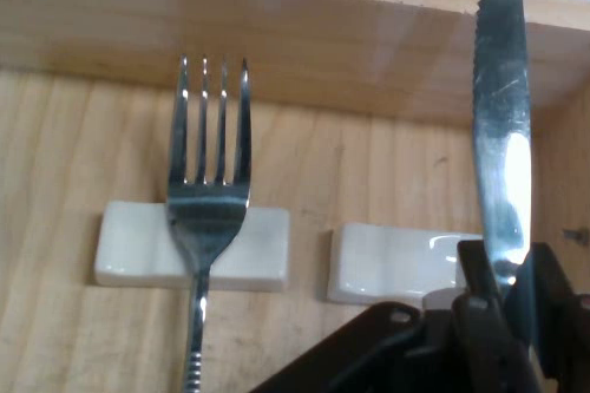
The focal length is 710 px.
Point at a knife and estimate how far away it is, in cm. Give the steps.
Position in the image: (499, 77)
Endpoints: (473, 100), (529, 100)
Size in the image = 529 - 473 = 56 px
Actual size ≈ 1.3 cm
Depth = focal length * actual size / size in the image = 710 * 1.3 / 56 = 16.5 cm
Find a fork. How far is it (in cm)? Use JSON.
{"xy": [205, 210], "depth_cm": 28.5}
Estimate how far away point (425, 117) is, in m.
0.34
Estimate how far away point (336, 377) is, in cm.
11.7
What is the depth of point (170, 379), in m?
0.28
